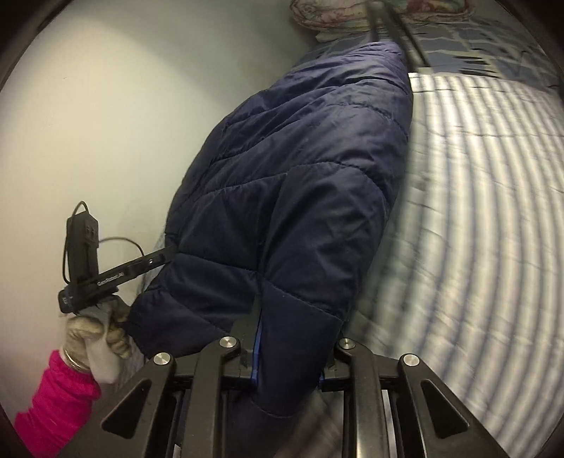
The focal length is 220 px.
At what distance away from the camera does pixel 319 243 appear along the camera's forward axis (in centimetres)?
9.4

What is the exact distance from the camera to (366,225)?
94mm

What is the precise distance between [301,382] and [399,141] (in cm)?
14.2

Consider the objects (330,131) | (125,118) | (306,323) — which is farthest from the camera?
(125,118)

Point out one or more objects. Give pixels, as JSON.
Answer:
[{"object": "blue-and-white striped quilt", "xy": [475, 175]}, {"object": "pale wall", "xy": [105, 105]}]

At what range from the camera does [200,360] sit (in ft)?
0.218

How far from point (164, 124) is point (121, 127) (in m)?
0.111

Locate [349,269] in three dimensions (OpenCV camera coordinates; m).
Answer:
(0.028, 0.010, 0.090)

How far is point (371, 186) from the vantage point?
98mm

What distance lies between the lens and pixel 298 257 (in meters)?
0.099

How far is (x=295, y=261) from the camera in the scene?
99 mm

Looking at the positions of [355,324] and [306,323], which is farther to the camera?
[355,324]

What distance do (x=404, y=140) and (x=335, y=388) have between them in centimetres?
14.3

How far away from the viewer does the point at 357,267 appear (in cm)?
9.2

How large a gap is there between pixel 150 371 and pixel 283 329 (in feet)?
0.190

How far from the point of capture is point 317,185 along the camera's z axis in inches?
4.02

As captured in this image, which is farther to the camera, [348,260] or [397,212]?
[397,212]

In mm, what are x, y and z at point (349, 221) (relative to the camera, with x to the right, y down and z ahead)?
(30, -11, 94)
